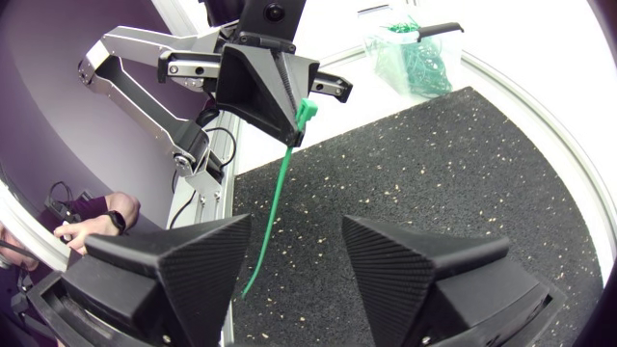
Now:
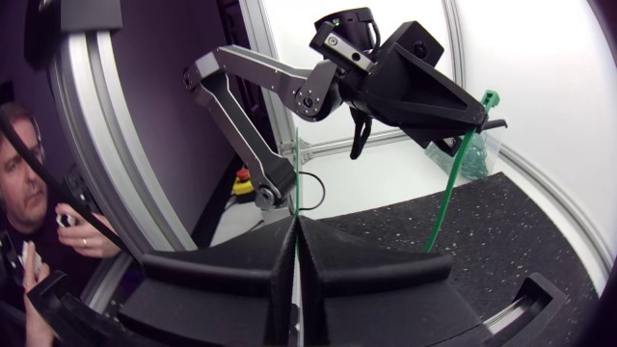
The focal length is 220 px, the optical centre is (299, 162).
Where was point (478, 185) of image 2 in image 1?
[437, 104]
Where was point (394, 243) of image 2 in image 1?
[321, 189]
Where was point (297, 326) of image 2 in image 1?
hidden
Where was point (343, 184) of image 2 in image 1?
hidden
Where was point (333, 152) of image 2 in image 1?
hidden
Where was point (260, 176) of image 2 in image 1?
[171, 146]
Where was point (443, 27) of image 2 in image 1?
out of view
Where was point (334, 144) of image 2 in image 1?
hidden
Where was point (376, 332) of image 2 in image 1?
on the gripper
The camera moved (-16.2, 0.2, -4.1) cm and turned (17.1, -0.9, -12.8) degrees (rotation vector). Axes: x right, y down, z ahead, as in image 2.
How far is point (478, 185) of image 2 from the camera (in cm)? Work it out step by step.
Same point in image 1: (437, 104)
Lens distortion: too large to triangulate
Depth by eye ~ 42.6 cm
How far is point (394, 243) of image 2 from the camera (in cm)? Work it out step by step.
Same point in image 1: (321, 189)
Lens distortion: too large to triangulate
Depth by eye ~ 37.1 cm
